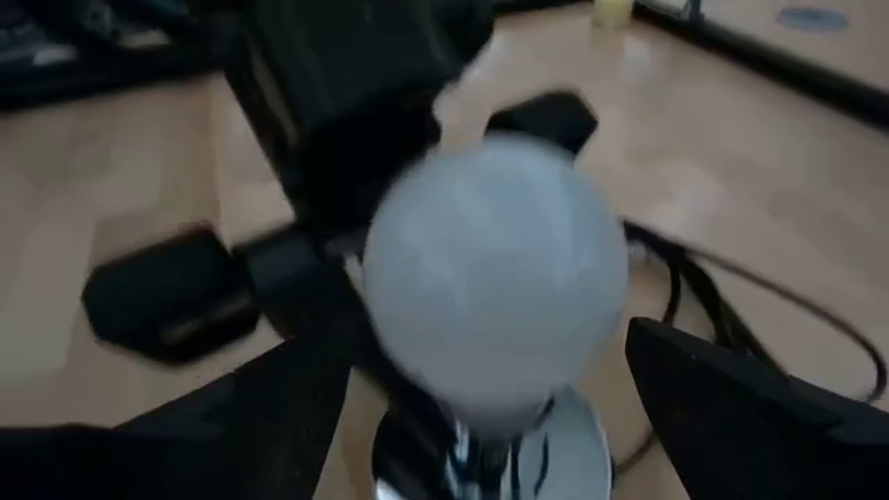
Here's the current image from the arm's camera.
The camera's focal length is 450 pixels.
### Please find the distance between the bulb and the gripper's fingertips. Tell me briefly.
roughly 0.028 meters

